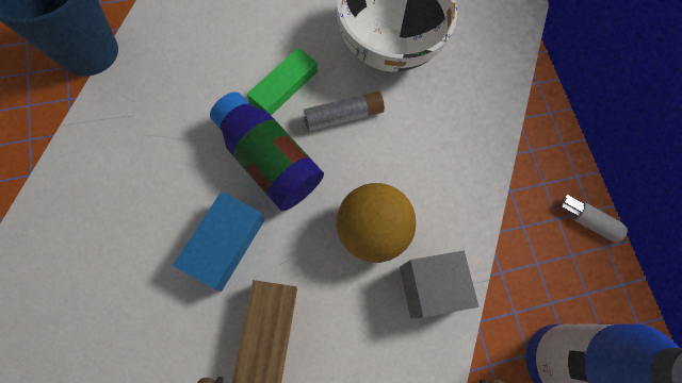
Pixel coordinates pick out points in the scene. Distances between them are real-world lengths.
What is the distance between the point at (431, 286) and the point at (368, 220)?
62 mm
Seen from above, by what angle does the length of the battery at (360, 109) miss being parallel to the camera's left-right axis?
17°
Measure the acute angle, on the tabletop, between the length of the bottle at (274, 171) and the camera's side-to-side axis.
48°
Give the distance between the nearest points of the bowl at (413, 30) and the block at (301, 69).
28 mm
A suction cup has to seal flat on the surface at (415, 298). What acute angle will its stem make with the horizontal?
1°
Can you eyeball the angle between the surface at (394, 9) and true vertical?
45°
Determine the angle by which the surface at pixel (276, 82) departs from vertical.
90°
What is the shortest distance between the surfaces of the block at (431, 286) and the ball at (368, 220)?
7 mm
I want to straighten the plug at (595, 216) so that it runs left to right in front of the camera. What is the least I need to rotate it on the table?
31°
